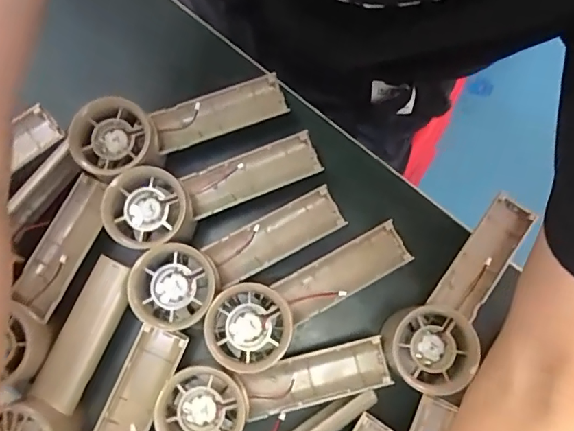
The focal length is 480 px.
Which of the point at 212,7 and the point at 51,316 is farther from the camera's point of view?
the point at 212,7

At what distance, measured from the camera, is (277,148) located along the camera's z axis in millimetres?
375

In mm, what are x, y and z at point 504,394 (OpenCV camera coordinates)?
(107, 88, 237)

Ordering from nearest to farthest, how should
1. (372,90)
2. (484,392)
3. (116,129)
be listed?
(484,392)
(116,129)
(372,90)

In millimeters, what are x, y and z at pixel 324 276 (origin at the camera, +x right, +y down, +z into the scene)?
(28, 46, 363)

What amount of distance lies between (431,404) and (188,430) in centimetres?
16.7

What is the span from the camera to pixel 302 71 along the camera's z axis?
0.59 m

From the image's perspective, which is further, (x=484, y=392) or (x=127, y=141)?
(x=127, y=141)

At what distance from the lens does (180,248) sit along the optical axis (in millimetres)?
328

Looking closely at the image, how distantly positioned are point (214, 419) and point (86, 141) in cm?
21.3

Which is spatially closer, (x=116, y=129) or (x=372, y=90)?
(x=116, y=129)

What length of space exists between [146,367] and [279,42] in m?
0.41

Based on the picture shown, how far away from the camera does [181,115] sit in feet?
1.25

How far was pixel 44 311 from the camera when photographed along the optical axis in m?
0.34

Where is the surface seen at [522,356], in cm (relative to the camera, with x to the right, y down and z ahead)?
(11.5, 6.9, 23.5)

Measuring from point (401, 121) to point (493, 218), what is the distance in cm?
25.7

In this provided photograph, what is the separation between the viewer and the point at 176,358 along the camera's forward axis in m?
0.34

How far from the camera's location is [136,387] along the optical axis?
13.20 inches

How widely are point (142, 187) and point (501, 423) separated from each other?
0.863 feet

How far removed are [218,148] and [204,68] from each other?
0.21 metres

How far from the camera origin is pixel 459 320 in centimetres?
32.3

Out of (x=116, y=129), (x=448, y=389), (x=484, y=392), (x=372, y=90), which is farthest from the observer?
(x=372, y=90)

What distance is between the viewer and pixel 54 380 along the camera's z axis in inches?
13.09
